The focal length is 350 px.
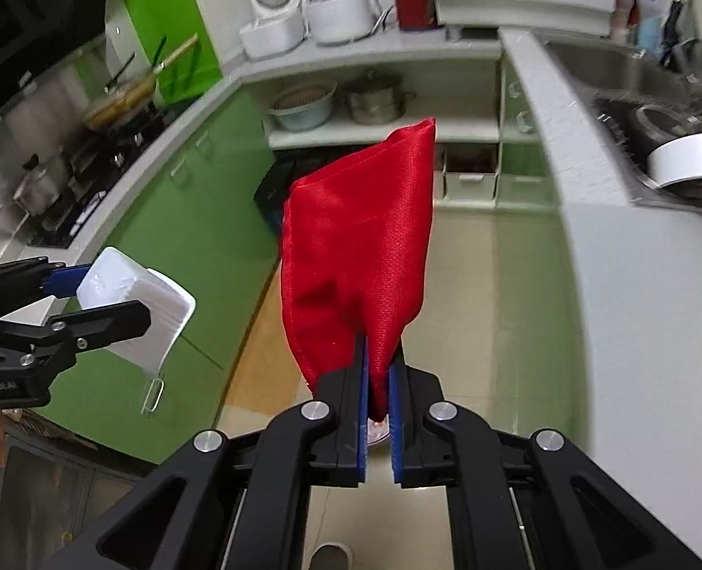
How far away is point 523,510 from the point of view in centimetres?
5.7

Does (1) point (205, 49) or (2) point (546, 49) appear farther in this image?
(1) point (205, 49)

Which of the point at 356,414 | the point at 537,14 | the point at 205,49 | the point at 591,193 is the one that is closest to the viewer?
the point at 356,414

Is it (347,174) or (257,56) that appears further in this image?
(257,56)

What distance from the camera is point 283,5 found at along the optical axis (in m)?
1.046

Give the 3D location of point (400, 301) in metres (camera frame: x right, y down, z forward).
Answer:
(0.016, 0.005, 0.112)

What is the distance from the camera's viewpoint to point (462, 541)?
0.148ft

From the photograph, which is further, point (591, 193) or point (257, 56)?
point (257, 56)

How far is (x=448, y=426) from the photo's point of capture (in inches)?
2.95

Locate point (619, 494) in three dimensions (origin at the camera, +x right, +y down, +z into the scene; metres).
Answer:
(0.053, 0.045, 0.044)

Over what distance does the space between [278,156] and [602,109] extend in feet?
4.086

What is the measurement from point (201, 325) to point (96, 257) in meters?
0.465

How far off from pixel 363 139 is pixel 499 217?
604 millimetres

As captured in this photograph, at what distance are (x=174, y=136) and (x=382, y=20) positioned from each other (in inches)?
33.25

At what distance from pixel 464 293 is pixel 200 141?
1.052 m

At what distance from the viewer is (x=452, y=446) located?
71 millimetres

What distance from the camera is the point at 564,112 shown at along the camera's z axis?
16.57 inches

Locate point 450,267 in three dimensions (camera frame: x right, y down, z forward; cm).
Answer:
(38.8, -6.5, 131.1)

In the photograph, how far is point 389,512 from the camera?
33.77 inches

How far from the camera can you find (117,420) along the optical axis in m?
0.713

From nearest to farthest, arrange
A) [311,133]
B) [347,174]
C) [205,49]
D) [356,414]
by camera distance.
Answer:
[356,414], [347,174], [205,49], [311,133]

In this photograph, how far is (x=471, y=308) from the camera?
3.896 feet

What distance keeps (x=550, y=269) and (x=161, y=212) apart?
91.8 centimetres
